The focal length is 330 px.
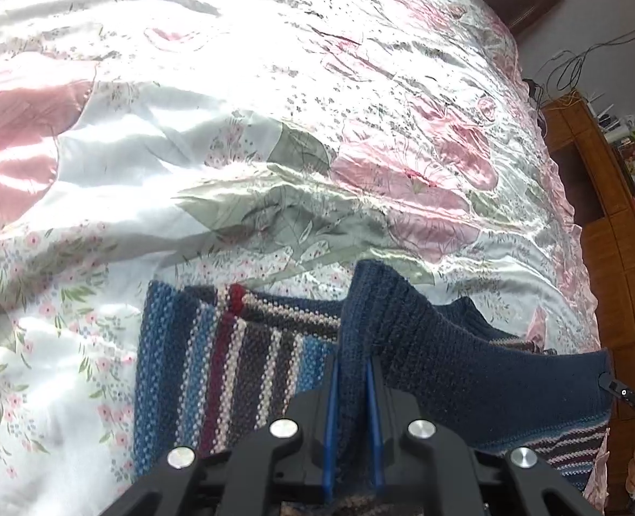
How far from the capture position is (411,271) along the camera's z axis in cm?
32.3

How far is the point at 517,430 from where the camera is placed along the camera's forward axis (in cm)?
19.0

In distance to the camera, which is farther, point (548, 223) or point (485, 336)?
point (548, 223)

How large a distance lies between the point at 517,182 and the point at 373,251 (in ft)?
1.40

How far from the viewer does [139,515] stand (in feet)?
0.15

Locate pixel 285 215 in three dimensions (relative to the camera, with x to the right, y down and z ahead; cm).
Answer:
(-2.4, -3.3, 25.4)

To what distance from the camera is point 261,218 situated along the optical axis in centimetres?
24.0

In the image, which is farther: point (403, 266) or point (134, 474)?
point (403, 266)

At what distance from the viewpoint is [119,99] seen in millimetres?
196

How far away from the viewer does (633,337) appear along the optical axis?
1.02 metres

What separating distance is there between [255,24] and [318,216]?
0.838 feet

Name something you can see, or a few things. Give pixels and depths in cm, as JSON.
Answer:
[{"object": "knitted sweater", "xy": [220, 363], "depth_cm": 19.4}, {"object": "floral satin bedspread", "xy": [241, 146], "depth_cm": 25.9}]

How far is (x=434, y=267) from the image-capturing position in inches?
13.51

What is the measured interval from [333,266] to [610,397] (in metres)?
0.37

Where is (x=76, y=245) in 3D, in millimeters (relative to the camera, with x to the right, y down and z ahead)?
(-143, -11, 158)

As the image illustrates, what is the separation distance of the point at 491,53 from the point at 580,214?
1139 mm

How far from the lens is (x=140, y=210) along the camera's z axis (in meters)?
0.19

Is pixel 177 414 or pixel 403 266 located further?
pixel 403 266
